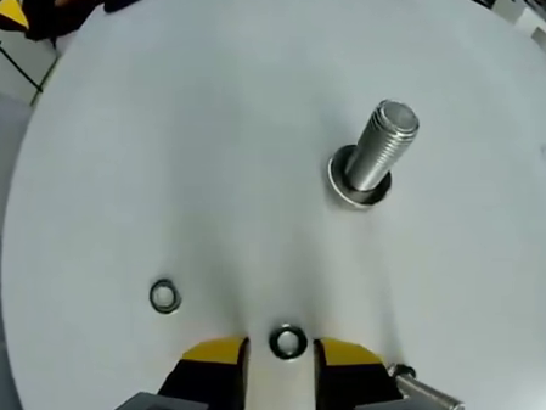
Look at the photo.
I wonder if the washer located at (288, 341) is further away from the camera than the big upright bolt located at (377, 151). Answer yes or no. yes
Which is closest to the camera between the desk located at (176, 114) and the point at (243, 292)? the point at (243, 292)
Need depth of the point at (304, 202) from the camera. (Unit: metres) 0.142 m
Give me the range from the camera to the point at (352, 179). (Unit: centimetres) 12.3 cm
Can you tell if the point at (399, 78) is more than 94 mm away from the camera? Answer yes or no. yes
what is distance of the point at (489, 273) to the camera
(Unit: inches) 4.9 in
